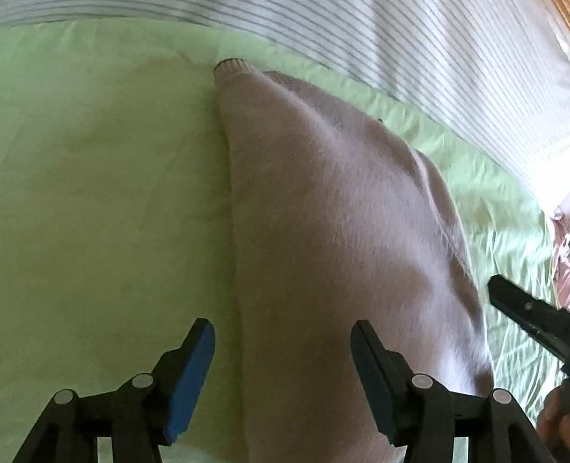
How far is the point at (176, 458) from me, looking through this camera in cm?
11.9cm.
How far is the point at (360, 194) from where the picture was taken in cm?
17.7cm.
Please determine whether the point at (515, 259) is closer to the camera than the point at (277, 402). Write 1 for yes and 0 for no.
0
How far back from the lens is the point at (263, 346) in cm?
14.4cm.
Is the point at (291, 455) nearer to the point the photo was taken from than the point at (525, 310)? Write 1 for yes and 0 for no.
1
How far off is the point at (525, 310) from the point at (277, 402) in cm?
20.0cm.
